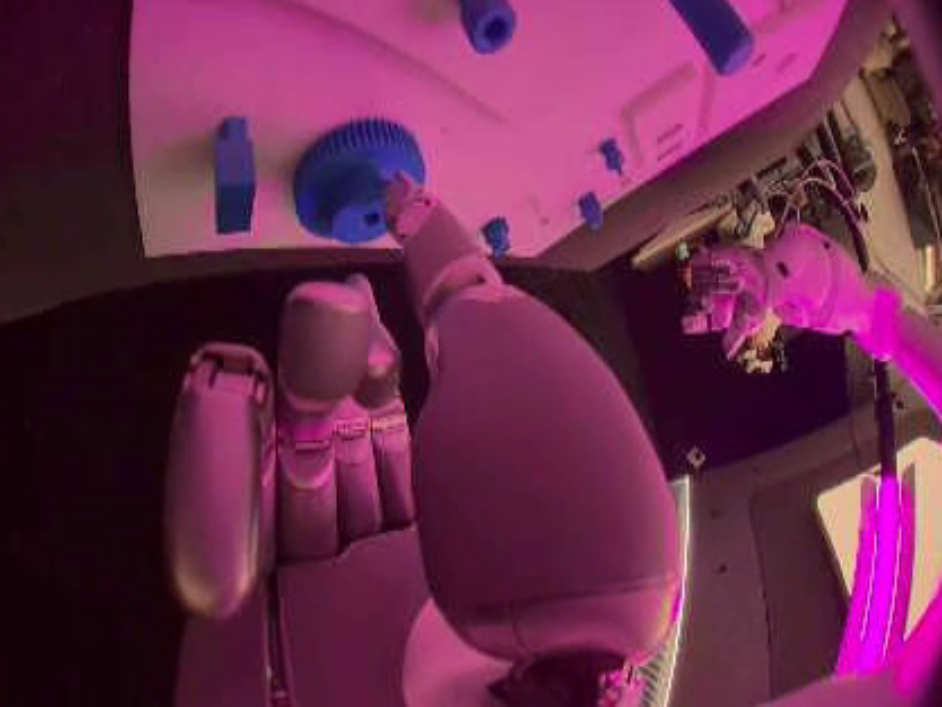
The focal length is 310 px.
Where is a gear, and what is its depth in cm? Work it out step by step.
Pixel: (360, 177)
Opposite edges: (314, 232), (395, 123)
Size in the image = sqrt((395 - 314)^2 + (232 - 123)^2) = 136 px
True size: about 5.1 cm
Distance = focal length * true size / size in the image = 310 * 5.1 / 136 = 11.6 cm
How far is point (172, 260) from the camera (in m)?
0.12
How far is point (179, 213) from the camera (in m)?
0.10
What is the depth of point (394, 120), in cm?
11.0
